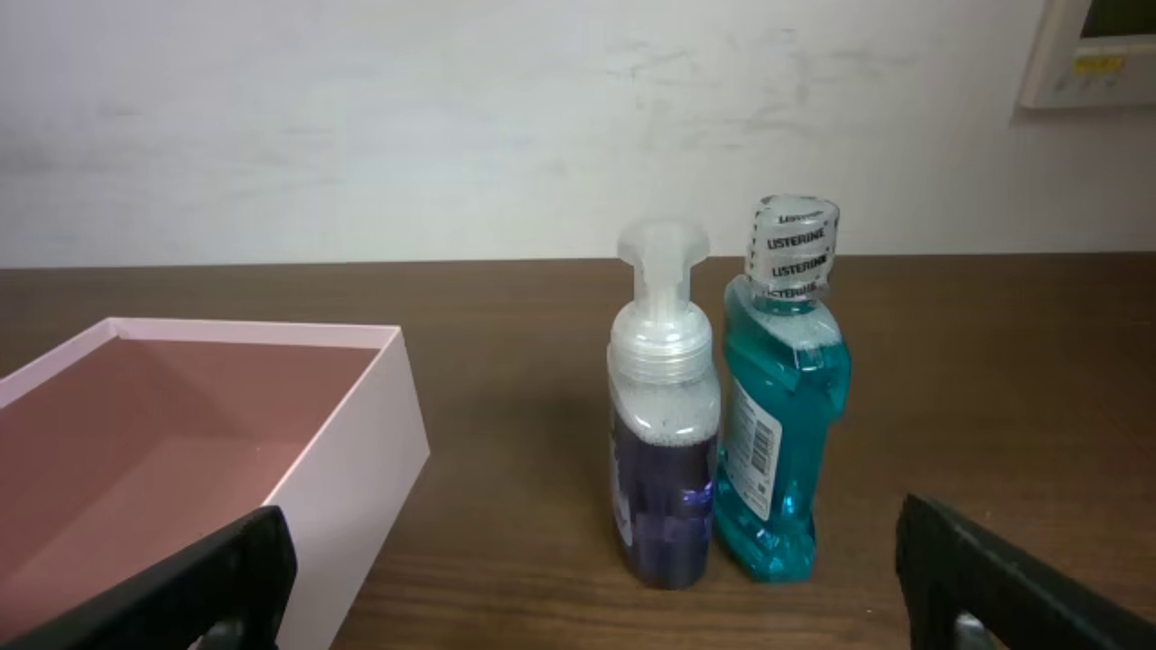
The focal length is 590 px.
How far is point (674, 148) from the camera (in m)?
0.57
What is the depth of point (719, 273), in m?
0.58
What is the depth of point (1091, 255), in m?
0.57
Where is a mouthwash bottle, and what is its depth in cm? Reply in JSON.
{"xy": [788, 360], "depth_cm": 21.6}
